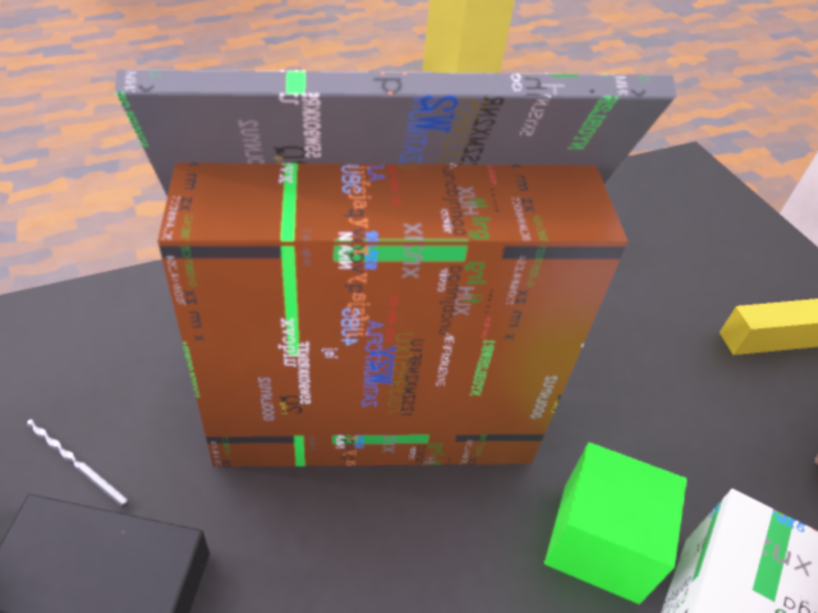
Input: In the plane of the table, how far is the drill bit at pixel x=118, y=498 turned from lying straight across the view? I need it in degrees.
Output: 34 degrees
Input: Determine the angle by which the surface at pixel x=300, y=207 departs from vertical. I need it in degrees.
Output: 90 degrees
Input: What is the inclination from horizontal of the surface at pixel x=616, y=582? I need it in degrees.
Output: 90 degrees
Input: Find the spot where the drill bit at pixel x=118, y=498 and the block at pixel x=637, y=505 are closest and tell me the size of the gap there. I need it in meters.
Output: 0.153 m
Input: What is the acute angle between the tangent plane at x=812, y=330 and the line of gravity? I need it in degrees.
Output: 1 degree
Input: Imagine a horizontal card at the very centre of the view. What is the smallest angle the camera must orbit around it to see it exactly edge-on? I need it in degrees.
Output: 48 degrees
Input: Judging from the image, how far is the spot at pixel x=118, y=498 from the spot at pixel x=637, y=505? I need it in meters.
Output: 0.183 m
